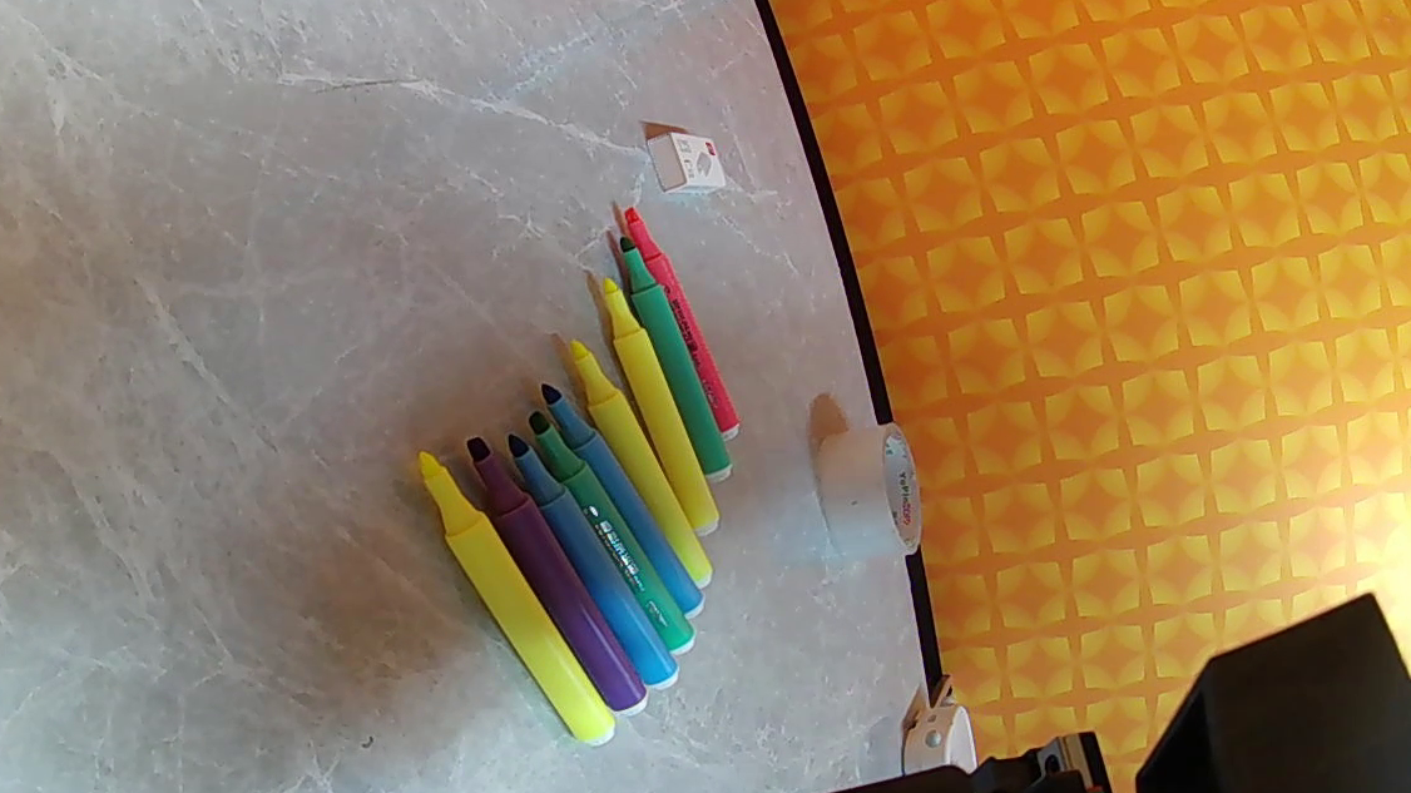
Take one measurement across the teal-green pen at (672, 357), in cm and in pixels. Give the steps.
True span: about 12.1 cm
Opposite edges: (622, 240), (725, 478)
Span in pixels = sqrt((725 - 622)^2 + (478 - 240)^2) = 259 px
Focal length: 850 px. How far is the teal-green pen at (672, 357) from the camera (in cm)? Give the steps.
Distance from the camera = focal length * true span / span in pixels = 850 * 12.1 / 259 = 39.7 cm
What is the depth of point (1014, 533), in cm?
71.9
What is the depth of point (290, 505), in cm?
21.7
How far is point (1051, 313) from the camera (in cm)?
66.2
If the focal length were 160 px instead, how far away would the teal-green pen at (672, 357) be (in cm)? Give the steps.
Distance from the camera = focal length * true span / span in pixels = 160 * 12.1 / 259 = 7.5 cm
